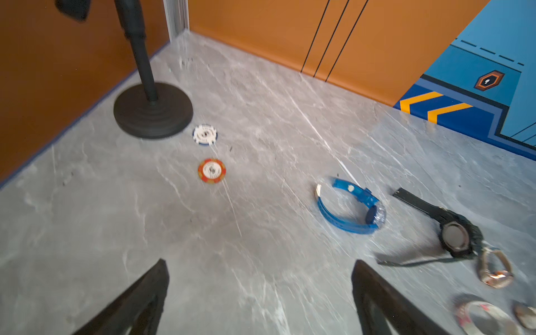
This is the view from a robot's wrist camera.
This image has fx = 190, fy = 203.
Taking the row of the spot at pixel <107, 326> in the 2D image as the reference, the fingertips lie above it.
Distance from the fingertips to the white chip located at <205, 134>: 25.4 centimetres.
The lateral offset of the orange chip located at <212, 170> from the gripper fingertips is 7.4 centimetres to the left.
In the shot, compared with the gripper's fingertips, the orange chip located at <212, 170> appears higher.
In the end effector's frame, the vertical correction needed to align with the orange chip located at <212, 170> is 4.5 centimetres down.
